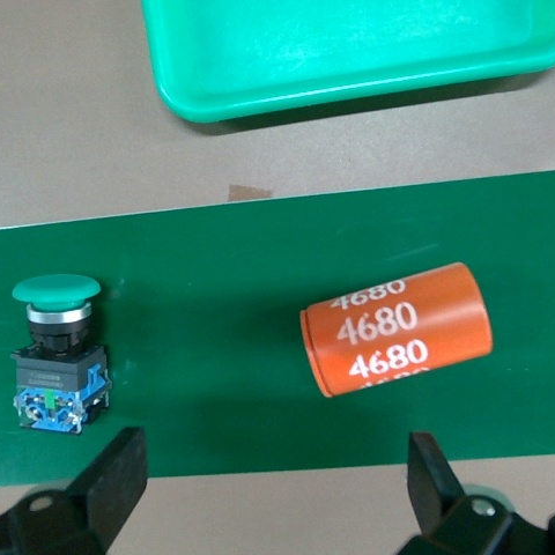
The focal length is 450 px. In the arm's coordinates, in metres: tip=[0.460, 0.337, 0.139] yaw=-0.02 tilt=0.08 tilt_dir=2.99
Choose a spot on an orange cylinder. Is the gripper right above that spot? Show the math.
Orange cylinder: at (408, 326)
Going straight down, the gripper lands at: (299, 376)
Offset right in the picture ≈ 0.050 m
Offset up in the picture ≈ 0.037 m
Picture right, in the arm's axes = (cos(yaw), sin(yaw)) = (cos(-0.02), sin(-0.02)) = (1.000, -0.020)
Picture up, in the arm's axes = (-sin(yaw), cos(yaw)) = (0.020, 1.000)
Move = offset right × picture right + offset up × picture up = 0.050 × (1.000, -0.020) + 0.037 × (0.020, 1.000) = (0.051, 0.036) m
Goal = tip + move = (0.460, 0.337) + (0.051, 0.036) = (0.511, 0.373) m
Distance to move = √(0.051² + 0.036²) = 0.062 m
Lined up (within 0.02 m)? 0.062 ≥ 0.02, so no
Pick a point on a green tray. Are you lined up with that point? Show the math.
Green tray: at (229, 58)
Going straight down, the gripper lands at: (299, 376)
Offset right in the picture ≈ -0.050 m
Offset up in the picture ≈ 0.189 m
Picture right, in the arm's axes = (cos(yaw), sin(yaw)) = (cos(-0.02), sin(-0.02)) = (1.000, -0.020)
Picture up, in the arm's axes = (-sin(yaw), cos(yaw)) = (0.020, 1.000)
Move = offset right × picture right + offset up × picture up = -0.050 × (1.000, -0.020) + 0.189 × (0.020, 1.000) = (-0.046, 0.190) m
Goal = tip + move = (0.460, 0.337) + (-0.046, 0.190) = (0.414, 0.527) m
Distance to move = √((-0.046)² + 0.190²) = 0.195 m
Lined up (within 0.02 m)? 0.195 ≥ 0.02, so no
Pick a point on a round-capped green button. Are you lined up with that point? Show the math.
Round-capped green button: at (57, 291)
Going straight down, the gripper lands at: (299, 376)
Offset right in the picture ≈ -0.118 m
Offset up in the picture ≈ 0.049 m
Picture right, in the arm's axes = (cos(yaw), sin(yaw)) = (cos(-0.02), sin(-0.02)) = (1.000, -0.020)
Picture up, in the arm's axes = (-sin(yaw), cos(yaw)) = (0.020, 1.000)
Move = offset right × picture right + offset up × picture up = -0.118 × (1.000, -0.020) + 0.049 × (0.020, 1.000) = (-0.117, 0.051) m
Goal = tip + move = (0.460, 0.337) + (-0.117, 0.051) = (0.343, 0.388) m
Distance to move = √((-0.117)² + 0.051²) = 0.128 m
Lined up (within 0.02 m)? 0.128 ≥ 0.02, so no
